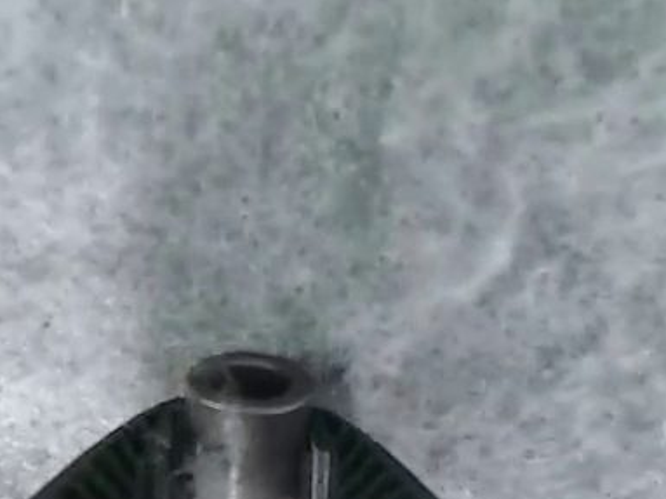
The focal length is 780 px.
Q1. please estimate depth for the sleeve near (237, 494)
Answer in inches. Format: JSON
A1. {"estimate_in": 4.1}

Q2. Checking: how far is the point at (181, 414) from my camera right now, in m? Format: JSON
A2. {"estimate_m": 0.111}

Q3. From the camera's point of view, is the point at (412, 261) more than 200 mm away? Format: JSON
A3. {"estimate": false}

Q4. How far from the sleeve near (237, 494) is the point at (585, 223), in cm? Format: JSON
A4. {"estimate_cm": 6.0}

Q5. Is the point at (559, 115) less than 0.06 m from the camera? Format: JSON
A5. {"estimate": false}

